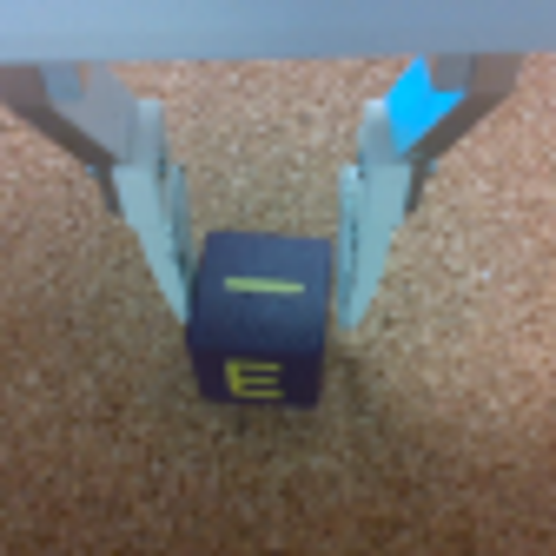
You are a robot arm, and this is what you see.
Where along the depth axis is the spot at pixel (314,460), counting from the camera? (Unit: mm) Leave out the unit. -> 195
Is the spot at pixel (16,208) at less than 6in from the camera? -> no
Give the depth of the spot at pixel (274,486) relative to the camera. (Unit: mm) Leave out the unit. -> 192
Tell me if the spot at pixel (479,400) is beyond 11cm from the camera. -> yes
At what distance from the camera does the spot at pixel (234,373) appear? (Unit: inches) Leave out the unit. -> 7.2
